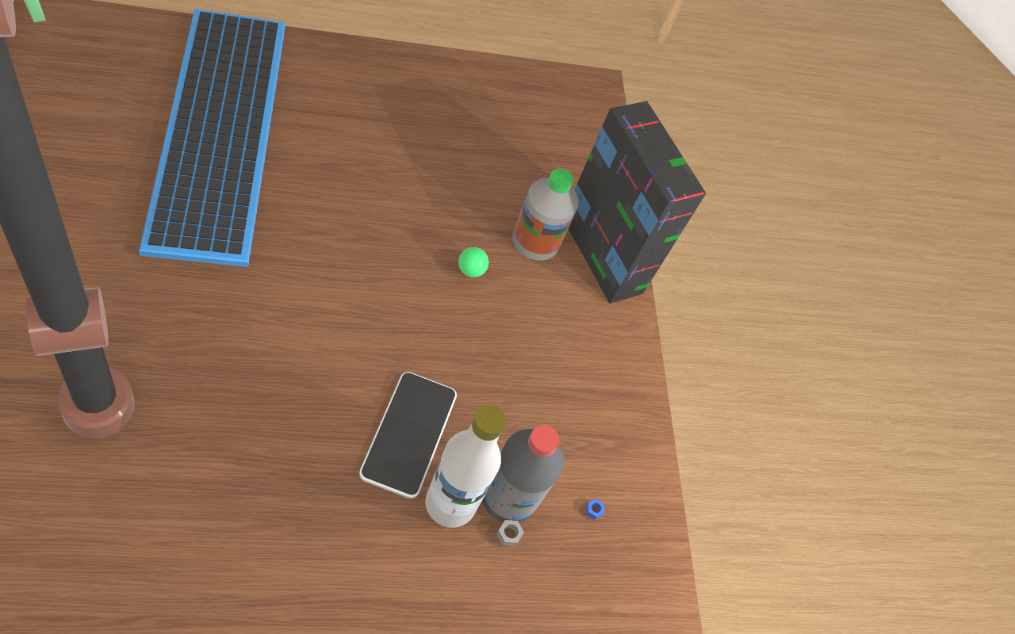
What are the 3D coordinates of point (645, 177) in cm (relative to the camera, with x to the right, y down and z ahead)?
(16.5, -16.6, 111.9)

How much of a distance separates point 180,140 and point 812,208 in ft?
6.505

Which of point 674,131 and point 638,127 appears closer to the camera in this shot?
point 638,127

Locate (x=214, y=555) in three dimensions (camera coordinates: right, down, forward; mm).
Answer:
(-312, 253, 1000)

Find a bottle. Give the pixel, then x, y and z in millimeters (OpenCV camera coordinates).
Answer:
(466,469), at (-41, 153, 944)

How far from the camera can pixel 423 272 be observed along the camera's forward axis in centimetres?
124.1

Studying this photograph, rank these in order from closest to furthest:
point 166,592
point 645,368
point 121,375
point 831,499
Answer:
1. point 166,592
2. point 121,375
3. point 645,368
4. point 831,499

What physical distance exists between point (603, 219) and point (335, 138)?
0.398 metres

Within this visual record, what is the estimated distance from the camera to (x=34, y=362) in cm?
106.6

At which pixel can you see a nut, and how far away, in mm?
[515, 528], 1079 mm

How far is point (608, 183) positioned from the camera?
1199mm

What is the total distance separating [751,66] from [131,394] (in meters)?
2.456

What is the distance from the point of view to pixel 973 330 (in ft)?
8.588

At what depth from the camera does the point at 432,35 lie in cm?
275.9

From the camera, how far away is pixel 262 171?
49.37 inches

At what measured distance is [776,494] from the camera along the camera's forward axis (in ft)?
7.280

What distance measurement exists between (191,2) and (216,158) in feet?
5.281

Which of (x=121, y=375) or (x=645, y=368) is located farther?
(x=645, y=368)

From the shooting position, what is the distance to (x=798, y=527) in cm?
218.6
